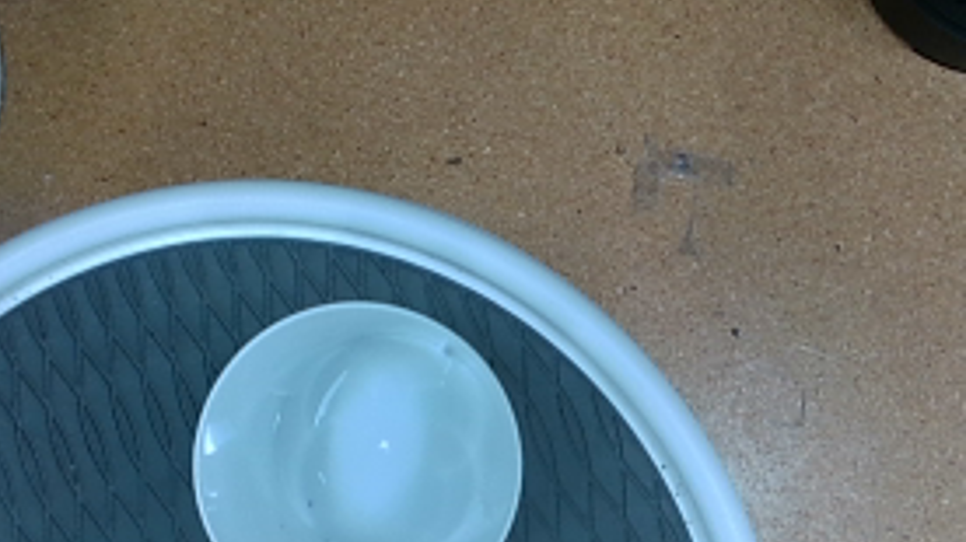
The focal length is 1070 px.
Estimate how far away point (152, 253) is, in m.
0.320
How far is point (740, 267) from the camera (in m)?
0.489
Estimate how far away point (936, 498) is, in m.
0.479
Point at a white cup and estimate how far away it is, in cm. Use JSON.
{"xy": [358, 456], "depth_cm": 30.4}
